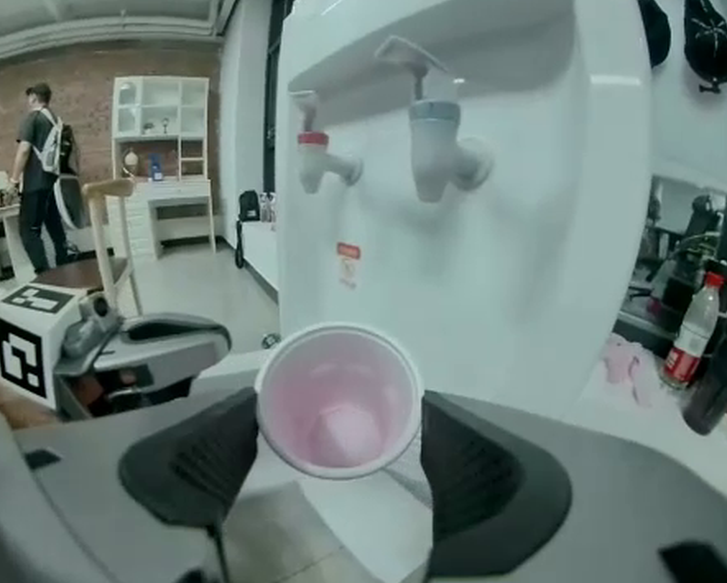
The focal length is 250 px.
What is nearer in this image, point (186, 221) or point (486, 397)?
point (486, 397)

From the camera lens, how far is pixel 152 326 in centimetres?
17.2

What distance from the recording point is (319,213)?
251 millimetres

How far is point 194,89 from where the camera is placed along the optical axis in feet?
6.050

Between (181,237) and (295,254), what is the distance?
305.3 centimetres

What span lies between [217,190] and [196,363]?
3001 millimetres

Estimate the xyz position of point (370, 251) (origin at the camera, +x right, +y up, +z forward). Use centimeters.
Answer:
(0.7, 3.5, 21.2)

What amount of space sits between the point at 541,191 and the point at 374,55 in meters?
0.144

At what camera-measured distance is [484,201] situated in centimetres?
13.5

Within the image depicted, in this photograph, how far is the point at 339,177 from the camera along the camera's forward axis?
0.220 metres

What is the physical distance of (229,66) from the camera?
1.656 m

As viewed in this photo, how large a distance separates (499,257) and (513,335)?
0.046m

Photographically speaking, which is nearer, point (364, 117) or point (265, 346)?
point (364, 117)

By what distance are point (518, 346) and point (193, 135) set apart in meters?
3.179

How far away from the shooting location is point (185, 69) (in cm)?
181.5

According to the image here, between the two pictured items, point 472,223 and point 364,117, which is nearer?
point 472,223

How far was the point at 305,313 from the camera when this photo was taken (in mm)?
294

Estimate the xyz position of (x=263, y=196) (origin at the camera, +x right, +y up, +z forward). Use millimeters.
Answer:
(-775, 738, 1771)

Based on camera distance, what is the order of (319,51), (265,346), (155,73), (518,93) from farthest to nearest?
(155,73), (265,346), (319,51), (518,93)

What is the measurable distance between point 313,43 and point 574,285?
0.258 metres

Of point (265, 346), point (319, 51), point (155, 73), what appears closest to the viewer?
point (319, 51)

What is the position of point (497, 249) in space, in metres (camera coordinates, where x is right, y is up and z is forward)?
(0.078, 0.023, 0.136)

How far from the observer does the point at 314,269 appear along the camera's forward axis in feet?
0.904
